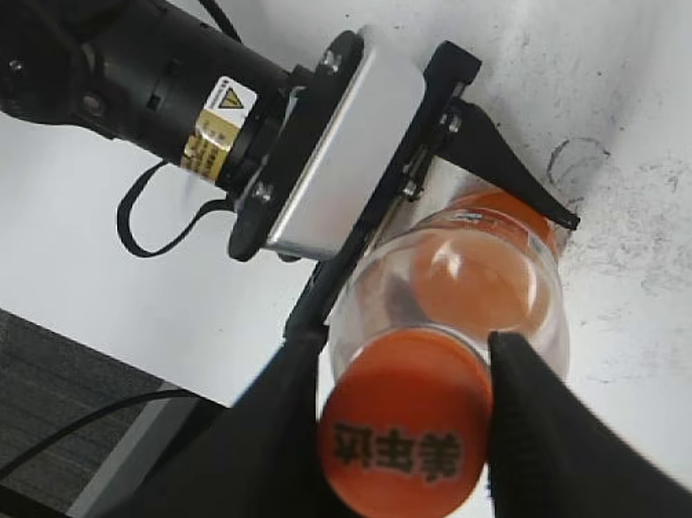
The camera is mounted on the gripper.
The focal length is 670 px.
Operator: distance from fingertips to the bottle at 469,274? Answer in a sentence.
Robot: The gap from the gripper tips to the bottle at 469,274 is around 1.6 in.
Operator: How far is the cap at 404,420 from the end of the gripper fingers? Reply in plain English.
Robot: Straight-line range from the fingertips to the cap at 404,420: 0.5 in.
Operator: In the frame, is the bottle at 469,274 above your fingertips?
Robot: Yes.
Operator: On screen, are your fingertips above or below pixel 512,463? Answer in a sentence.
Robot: The fingertips appear above pixel 512,463 in the 2D image.
